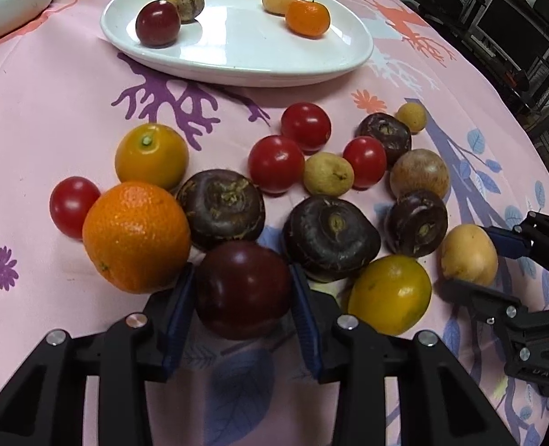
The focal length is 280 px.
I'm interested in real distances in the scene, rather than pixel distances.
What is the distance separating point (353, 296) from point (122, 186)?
0.109 m

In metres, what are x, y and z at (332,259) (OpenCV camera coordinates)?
(0.026, 0.016, 0.121)

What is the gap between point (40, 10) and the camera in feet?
0.593

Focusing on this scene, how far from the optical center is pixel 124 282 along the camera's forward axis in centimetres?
9.1

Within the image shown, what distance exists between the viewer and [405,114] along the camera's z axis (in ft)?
0.636

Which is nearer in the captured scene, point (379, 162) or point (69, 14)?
point (379, 162)

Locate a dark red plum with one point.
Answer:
(243, 289)

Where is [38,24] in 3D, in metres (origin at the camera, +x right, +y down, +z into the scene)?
(-0.279, -0.237, 0.172)

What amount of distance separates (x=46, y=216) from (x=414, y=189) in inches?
8.19

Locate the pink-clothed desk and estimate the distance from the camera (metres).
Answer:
(16, 147), 0.119 metres

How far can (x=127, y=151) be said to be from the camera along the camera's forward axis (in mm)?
107

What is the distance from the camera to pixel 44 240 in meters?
0.108

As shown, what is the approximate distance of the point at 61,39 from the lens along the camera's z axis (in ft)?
0.536

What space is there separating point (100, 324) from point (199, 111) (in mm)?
134

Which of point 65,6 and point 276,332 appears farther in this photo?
point 65,6

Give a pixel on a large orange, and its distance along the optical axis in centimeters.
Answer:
[136,237], 8.7 centimeters

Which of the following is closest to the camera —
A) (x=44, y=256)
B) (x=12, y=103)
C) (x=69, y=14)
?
(x=44, y=256)

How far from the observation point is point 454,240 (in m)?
0.144

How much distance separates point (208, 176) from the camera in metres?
0.124

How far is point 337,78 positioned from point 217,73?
119 mm
